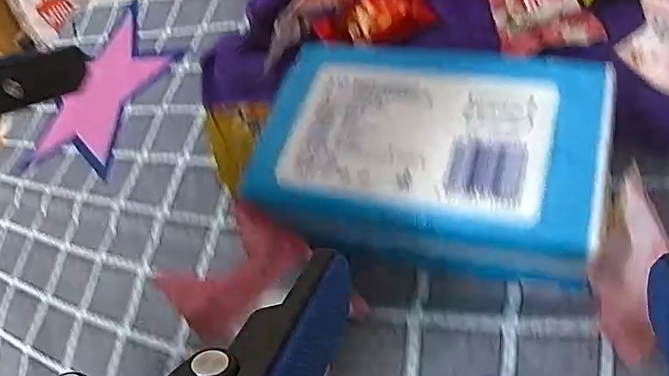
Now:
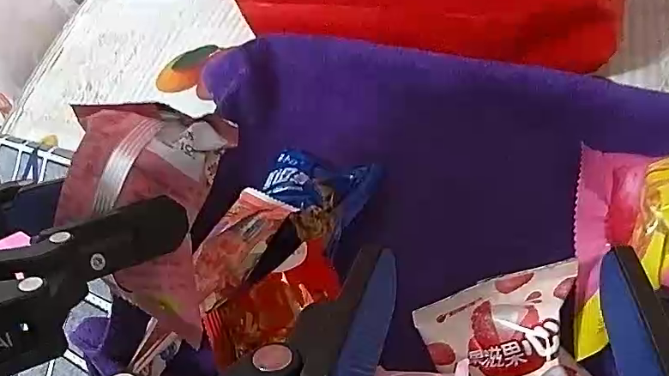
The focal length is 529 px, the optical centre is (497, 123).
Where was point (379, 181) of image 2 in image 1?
out of view
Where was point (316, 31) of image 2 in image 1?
out of view
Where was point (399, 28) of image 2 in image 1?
out of view
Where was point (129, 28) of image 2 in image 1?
out of view
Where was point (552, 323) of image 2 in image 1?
out of view
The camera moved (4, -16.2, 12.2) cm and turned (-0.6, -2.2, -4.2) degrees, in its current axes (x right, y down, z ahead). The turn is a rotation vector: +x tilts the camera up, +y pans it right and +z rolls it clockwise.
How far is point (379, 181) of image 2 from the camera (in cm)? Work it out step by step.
Same point in image 1: out of view, so can't triangulate
Depth ≈ 25.5 cm
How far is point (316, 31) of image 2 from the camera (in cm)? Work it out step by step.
Same point in image 1: out of view, so can't triangulate
Depth ≈ 28.8 cm
